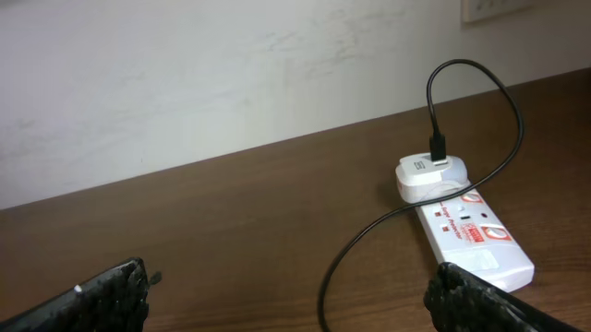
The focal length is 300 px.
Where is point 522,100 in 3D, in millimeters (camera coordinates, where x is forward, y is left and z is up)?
(515, -397, 111)

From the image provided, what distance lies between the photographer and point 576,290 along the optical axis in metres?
0.232

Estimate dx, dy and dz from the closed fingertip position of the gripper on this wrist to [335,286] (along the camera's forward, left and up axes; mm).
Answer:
(197, -42, -84)

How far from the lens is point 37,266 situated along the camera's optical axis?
45.7 cm

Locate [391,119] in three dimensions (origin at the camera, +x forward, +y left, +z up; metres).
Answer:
(0.585, -0.191, 0.089)

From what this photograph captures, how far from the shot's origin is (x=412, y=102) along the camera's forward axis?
0.594 m

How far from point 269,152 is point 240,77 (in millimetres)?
154

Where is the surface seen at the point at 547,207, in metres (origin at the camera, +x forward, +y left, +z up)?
(0.306, -0.262, -0.044)

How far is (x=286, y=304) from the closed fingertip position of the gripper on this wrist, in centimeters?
21.8

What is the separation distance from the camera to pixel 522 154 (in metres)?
0.390

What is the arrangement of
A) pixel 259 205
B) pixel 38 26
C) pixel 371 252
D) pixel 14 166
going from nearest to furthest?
pixel 371 252 → pixel 259 205 → pixel 38 26 → pixel 14 166

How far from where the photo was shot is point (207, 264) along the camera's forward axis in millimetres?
367

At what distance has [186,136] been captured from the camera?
62.6cm

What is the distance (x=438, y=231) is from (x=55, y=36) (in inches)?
27.00

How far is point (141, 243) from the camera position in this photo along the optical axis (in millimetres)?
441

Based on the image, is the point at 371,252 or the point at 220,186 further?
the point at 220,186

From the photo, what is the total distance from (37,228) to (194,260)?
419 mm

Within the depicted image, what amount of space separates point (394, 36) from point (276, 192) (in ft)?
1.158

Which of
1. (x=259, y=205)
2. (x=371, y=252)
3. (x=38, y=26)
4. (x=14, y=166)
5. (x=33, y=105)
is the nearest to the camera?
(x=371, y=252)

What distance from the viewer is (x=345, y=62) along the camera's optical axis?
0.559 metres

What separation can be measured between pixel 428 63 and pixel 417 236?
37.9 cm

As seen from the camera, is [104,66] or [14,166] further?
[14,166]

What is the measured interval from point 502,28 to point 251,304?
612 mm

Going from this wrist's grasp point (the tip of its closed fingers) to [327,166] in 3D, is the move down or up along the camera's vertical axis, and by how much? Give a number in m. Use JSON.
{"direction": "up", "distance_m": 0.032}

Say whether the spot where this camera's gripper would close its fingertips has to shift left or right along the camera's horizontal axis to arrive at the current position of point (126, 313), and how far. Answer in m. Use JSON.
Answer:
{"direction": "left", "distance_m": 0.047}

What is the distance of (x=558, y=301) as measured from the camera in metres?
0.229
